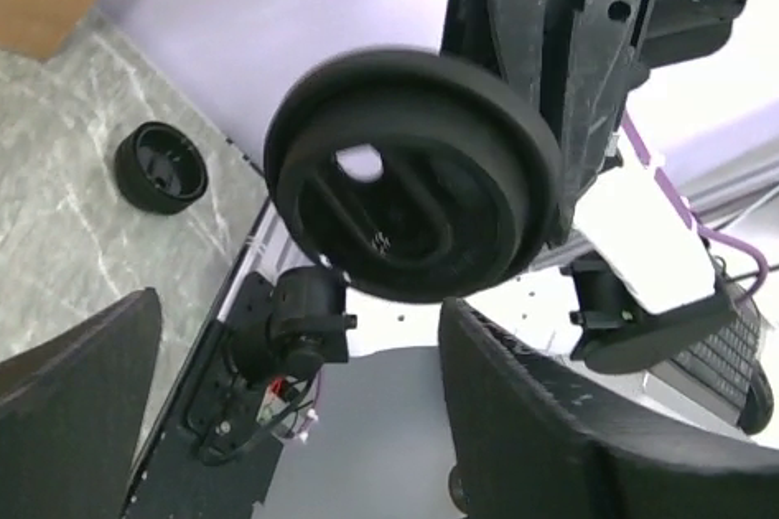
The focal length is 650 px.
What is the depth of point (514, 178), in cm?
16.7
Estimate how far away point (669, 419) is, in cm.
8.3
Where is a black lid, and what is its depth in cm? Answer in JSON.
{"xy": [162, 170], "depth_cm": 63.1}
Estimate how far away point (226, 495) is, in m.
0.568
